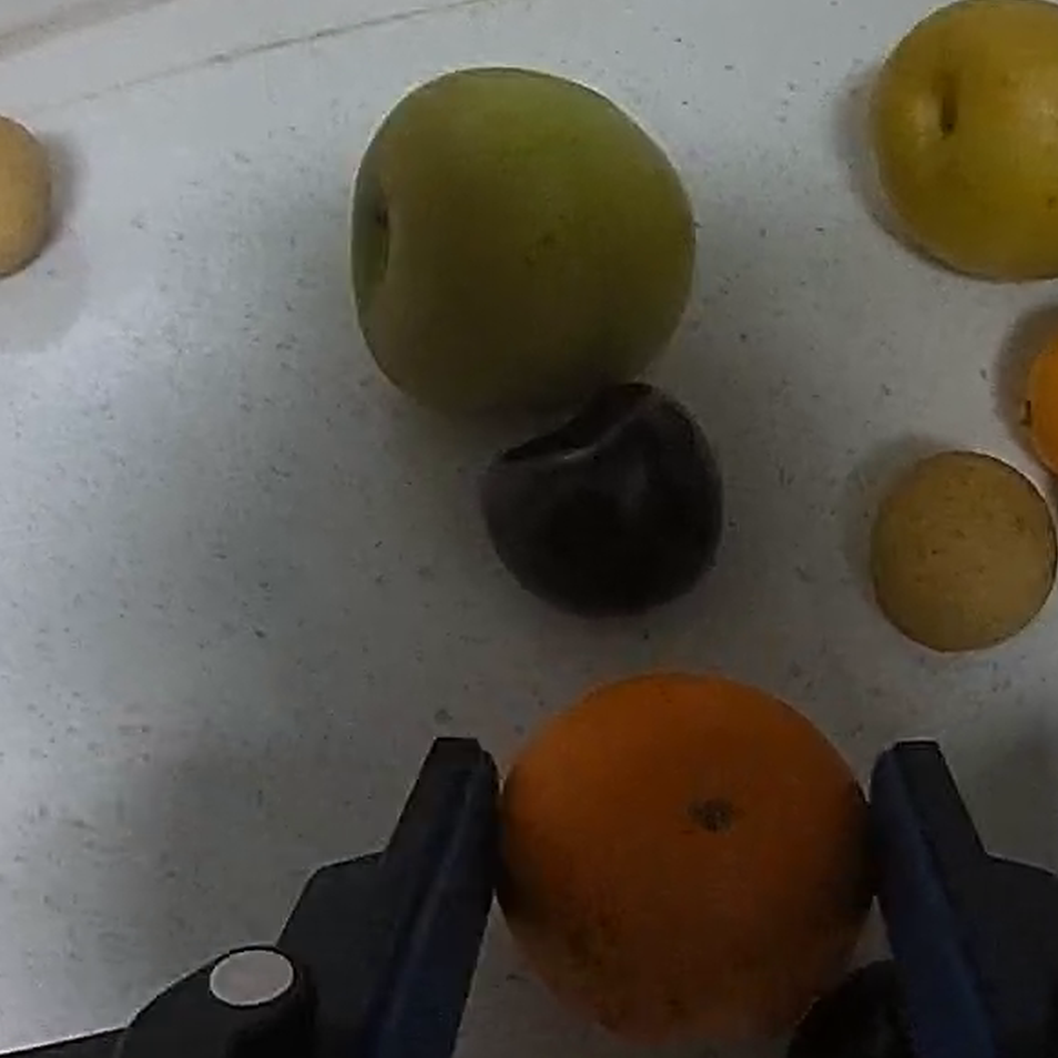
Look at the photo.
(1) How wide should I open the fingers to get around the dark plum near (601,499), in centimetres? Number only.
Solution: 2.9
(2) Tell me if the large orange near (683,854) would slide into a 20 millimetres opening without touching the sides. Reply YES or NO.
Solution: NO
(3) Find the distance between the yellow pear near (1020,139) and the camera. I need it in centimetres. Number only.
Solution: 15.5
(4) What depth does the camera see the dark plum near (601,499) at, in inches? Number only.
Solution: 5.2
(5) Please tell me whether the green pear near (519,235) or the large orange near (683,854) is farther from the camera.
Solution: green pear
